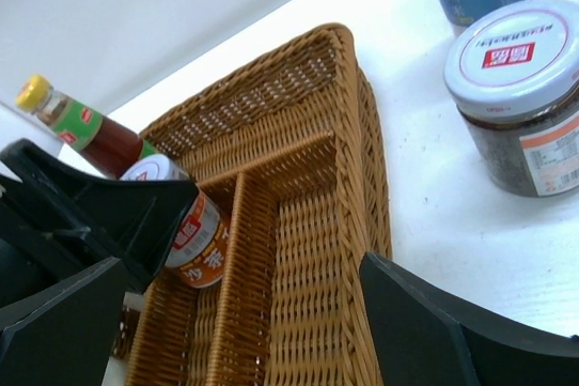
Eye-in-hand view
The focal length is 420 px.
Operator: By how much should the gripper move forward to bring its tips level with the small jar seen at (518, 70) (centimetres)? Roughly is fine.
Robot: 9 cm
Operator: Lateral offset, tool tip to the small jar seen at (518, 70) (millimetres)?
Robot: right 124 mm
